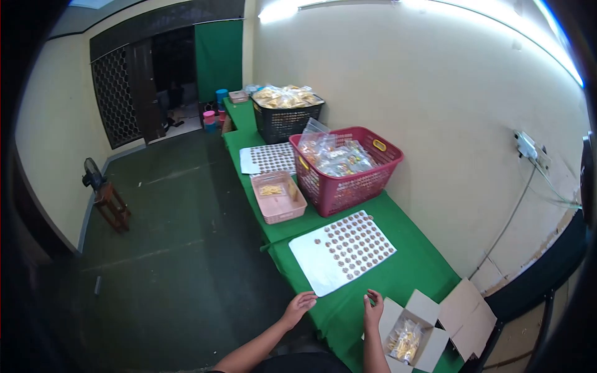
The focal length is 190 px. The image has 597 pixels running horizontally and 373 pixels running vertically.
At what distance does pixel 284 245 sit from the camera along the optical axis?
859 millimetres

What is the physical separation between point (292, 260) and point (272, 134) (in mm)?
1001

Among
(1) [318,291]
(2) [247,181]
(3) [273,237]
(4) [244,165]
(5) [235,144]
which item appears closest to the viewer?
(1) [318,291]

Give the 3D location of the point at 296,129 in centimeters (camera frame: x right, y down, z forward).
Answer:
(-5.9, -41.6, 150.8)

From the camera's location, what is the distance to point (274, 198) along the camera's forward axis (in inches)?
41.42

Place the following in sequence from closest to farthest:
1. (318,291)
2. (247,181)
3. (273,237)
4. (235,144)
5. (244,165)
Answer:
1. (318,291)
2. (273,237)
3. (247,181)
4. (244,165)
5. (235,144)

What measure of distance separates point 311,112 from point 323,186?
0.839m

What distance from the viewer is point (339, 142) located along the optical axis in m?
1.183

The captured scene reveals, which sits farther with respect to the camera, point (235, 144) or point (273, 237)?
point (235, 144)

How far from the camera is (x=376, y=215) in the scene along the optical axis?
3.394ft

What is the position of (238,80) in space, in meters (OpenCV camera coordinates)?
(-1.151, -1.783, 2.910)

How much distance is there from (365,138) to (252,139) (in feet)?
2.998

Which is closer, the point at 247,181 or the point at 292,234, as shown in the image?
the point at 292,234

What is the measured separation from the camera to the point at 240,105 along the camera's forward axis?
2.128m

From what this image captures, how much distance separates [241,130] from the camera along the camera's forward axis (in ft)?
5.468

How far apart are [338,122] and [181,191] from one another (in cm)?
204.5

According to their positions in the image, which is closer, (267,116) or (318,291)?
(318,291)

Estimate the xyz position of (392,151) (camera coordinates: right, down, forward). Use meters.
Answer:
(0.522, -0.170, 1.024)

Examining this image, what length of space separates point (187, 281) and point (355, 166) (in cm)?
166.7

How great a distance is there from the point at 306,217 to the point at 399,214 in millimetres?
563

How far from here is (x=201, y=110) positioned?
9.621 feet

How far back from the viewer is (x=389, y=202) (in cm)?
110.4

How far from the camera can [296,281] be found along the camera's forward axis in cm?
73.2
